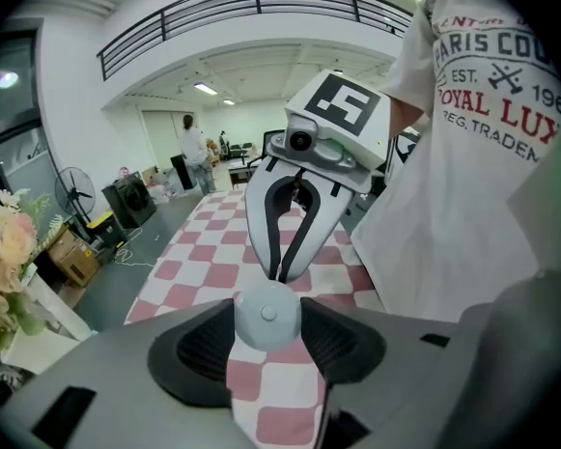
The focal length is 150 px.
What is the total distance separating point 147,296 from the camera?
0.862 feet

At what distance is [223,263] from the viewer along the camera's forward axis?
361mm

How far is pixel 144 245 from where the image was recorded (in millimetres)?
1544

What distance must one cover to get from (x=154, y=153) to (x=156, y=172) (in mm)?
579

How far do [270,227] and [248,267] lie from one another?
0.863ft

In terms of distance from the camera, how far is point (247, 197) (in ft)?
0.408

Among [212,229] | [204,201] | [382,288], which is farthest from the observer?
[204,201]

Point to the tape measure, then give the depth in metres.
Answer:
(266, 315), 0.084 metres

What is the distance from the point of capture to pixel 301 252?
0.371 feet

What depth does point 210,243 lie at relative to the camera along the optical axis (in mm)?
423

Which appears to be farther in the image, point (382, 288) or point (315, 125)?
point (382, 288)

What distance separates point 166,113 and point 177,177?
2.440 metres

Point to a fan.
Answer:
[75,189]

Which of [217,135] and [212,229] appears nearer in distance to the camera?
[212,229]

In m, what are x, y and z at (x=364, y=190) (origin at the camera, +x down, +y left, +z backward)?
(-0.030, -0.075, -0.121)

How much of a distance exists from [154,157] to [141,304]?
450.5 cm

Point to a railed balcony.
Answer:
(250,0)

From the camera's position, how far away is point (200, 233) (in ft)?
1.526

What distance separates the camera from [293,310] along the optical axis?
0.089m

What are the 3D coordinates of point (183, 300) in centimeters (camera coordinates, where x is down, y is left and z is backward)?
(17.7, 22.0, -27.0)
